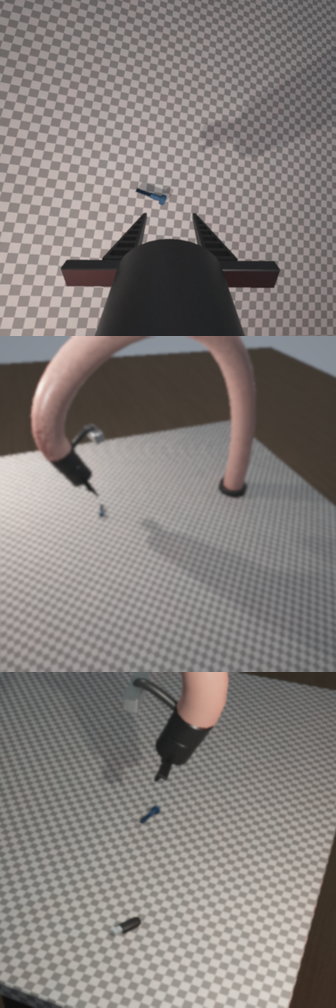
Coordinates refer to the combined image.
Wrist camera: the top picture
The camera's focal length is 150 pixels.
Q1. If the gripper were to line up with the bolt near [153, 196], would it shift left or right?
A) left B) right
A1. A

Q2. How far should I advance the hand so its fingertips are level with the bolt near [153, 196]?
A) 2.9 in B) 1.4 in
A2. A

